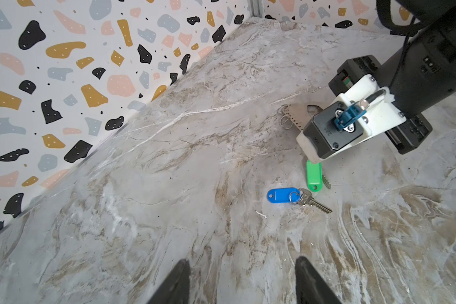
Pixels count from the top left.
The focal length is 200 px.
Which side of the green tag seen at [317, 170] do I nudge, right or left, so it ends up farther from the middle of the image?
left
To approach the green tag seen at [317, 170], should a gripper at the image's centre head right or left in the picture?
right
